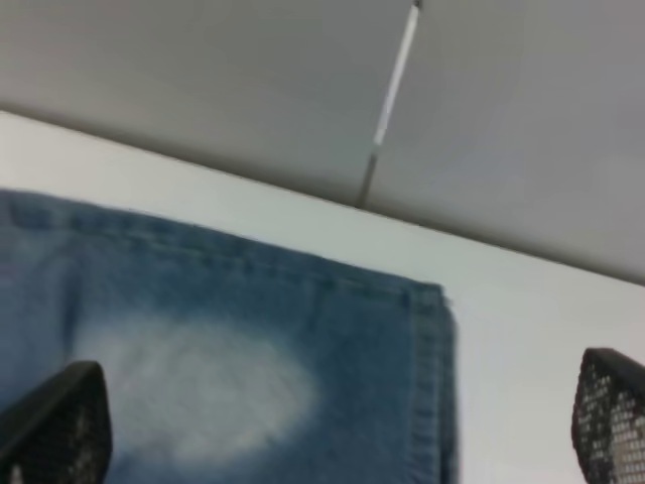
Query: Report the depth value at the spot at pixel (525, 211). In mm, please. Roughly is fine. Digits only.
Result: 476
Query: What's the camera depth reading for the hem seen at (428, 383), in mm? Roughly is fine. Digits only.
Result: 438
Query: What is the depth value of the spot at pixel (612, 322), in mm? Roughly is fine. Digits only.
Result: 489
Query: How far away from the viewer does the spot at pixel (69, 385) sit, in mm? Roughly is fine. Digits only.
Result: 97
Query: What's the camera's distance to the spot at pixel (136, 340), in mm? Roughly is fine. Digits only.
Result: 424
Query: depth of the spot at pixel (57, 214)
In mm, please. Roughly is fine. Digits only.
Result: 458
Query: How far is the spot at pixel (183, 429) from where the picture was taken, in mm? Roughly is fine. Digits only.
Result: 402
